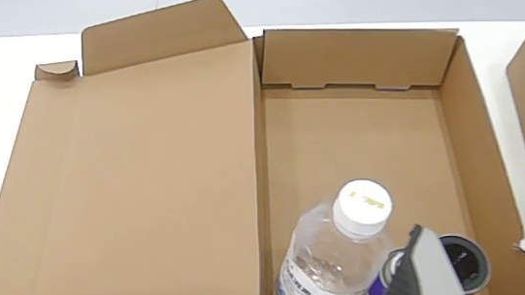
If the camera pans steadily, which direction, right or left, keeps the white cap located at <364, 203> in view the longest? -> Right.
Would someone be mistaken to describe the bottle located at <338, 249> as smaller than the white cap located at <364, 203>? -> Yes.
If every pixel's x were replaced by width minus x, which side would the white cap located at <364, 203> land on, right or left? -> Left.
